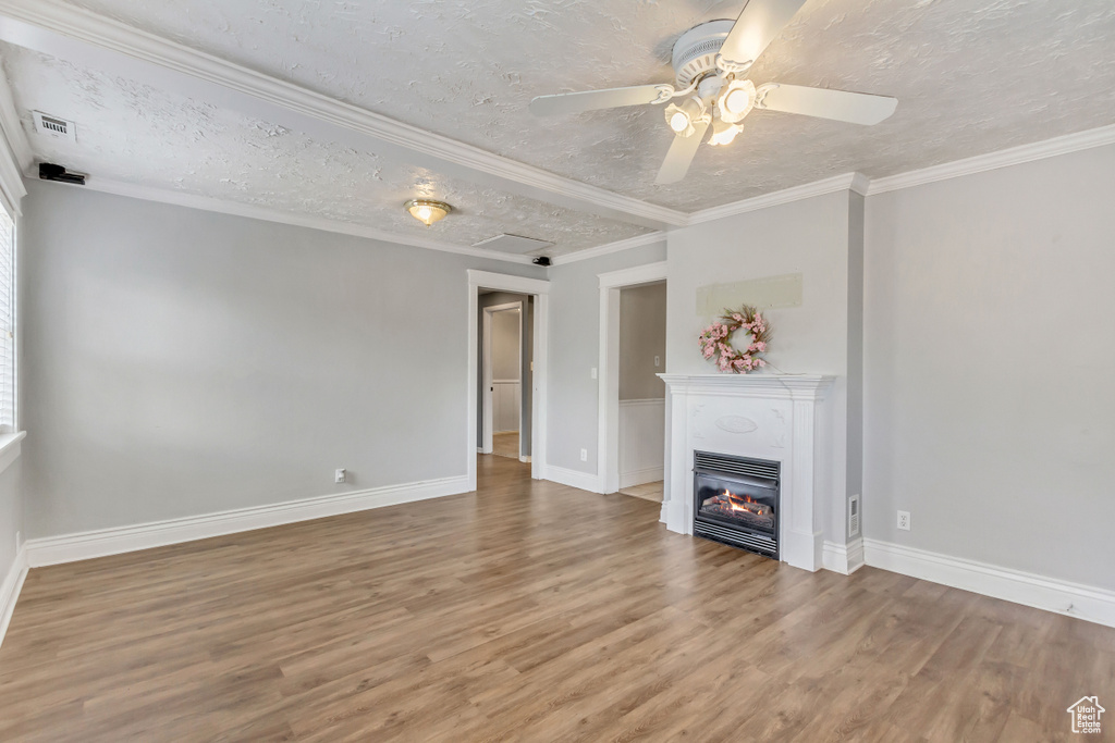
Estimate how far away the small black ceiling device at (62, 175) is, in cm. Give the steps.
Endpoints: (38, 170), (85, 177)
Real span ≈ 29.4 cm
Apparent span = √((85 − 38)² + (177 − 170)²) = 48 px
Focal length ≈ 530 px
Depth = focal length × real span / apparent span = 530 × 29.4 / 48 = 324.6 cm
